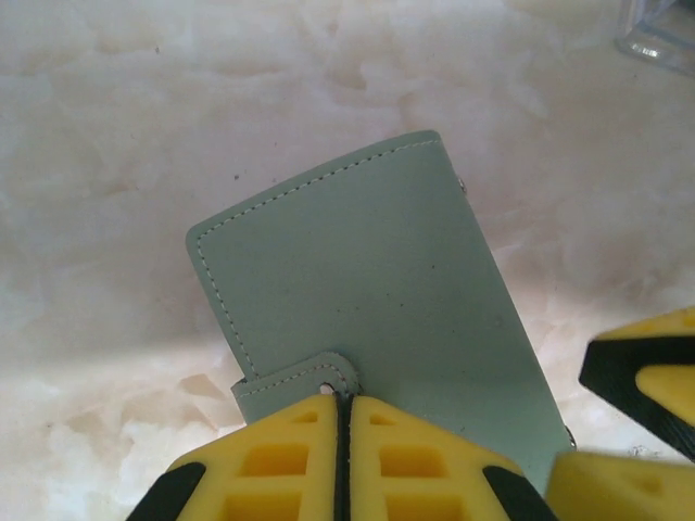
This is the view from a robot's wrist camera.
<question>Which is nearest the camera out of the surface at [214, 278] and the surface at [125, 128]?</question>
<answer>I'd say the surface at [214, 278].</answer>
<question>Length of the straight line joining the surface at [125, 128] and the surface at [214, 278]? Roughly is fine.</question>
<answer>approx 67mm</answer>
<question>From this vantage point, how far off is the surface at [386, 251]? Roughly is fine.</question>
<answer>Its depth is about 97mm.</answer>
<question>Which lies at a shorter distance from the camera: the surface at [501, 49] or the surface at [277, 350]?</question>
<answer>The surface at [277, 350], it seems.</answer>
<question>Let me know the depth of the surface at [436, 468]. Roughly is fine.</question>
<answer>Around 69mm.</answer>
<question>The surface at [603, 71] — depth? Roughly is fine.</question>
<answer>The camera is 164mm from the surface at [603, 71].</answer>
